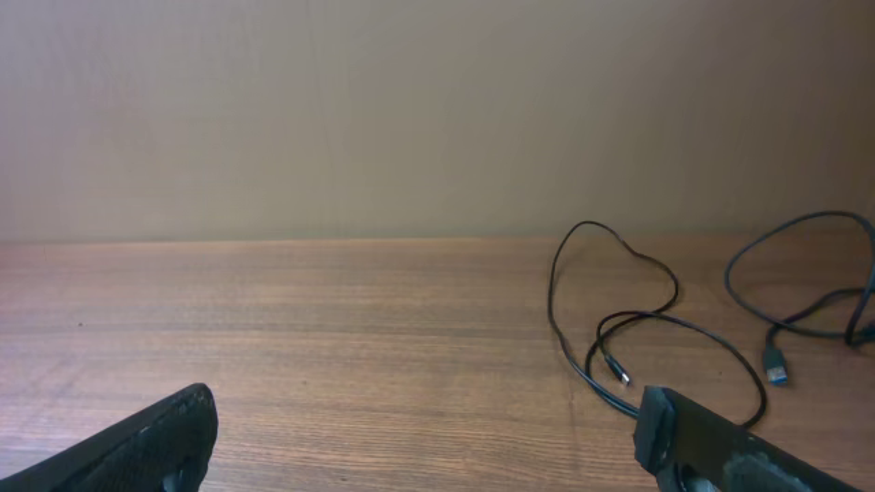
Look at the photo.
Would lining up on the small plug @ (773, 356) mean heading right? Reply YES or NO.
YES.
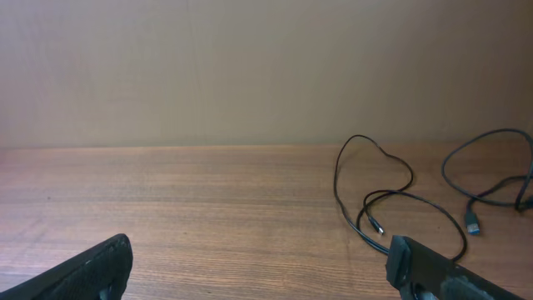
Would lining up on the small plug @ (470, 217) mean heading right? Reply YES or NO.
YES.
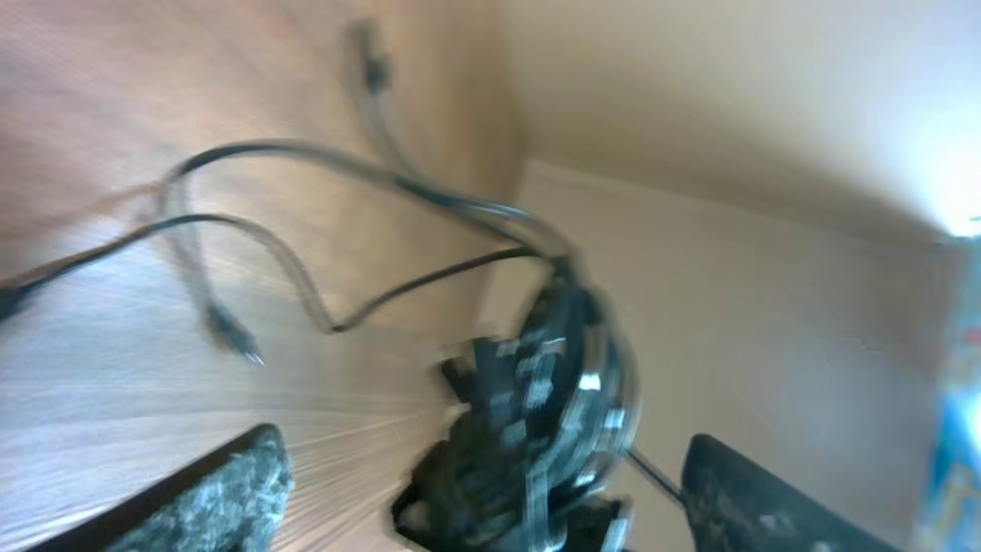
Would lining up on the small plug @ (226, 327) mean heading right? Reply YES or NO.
NO.
